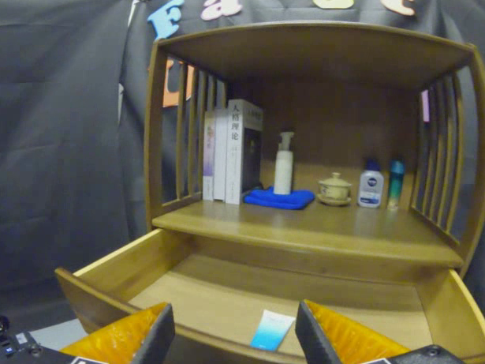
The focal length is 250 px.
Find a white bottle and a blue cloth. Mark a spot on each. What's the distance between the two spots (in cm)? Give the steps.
White bottle: at (372, 180), depth ≈ 57.3 cm
Blue cloth: at (263, 197), depth ≈ 58.6 cm
Offset across the image ≈ 28.1 cm
Depth offset = 58.6 - 57.3 = 1.3 cm
Distance = sqrt(offset across the image^2 + depth offset^2) = sqrt(28.1^2 + 1.3^2) = 28.1 cm
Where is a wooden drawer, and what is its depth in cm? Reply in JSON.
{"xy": [221, 280], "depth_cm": 45.3}
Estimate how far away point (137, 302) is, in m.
0.363
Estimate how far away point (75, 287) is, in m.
0.241
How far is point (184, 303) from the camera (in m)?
0.373
